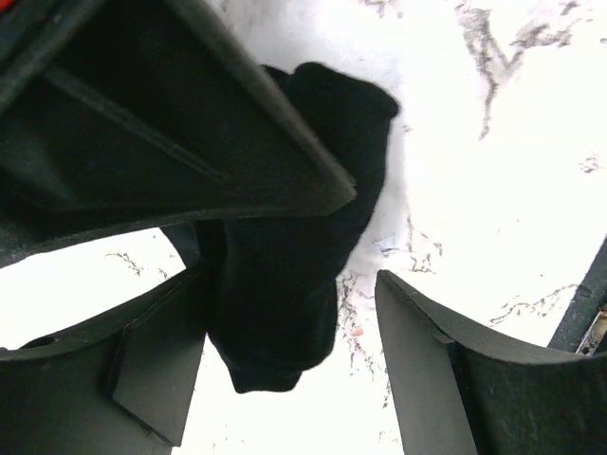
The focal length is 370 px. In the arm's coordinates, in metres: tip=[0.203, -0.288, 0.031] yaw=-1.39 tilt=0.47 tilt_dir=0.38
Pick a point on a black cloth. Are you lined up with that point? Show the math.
Black cloth: at (272, 327)
Spot straight below the gripper: (290, 278)
Offset right in the picture ≈ 0.000 m
Offset up in the picture ≈ 0.003 m
Picture right, in the arm's axes = (cos(yaw), sin(yaw)) = (cos(-1.39), sin(-1.39)) = (0.180, -0.984)
Picture up, in the arm's axes = (-sin(yaw), cos(yaw)) = (0.984, 0.180)
Move = offset right × picture right + offset up × picture up = 0.000 × (0.180, -0.984) + 0.003 × (0.984, 0.180) = (0.003, 0.001) m
Target = tip + move = (0.203, -0.288) + (0.003, 0.001) = (0.206, -0.287) m
Length of the move = √(0.003² + 0.001²) = 0.003 m
Lined up (within 0.02 m)? 0.003 < 0.02, so yes
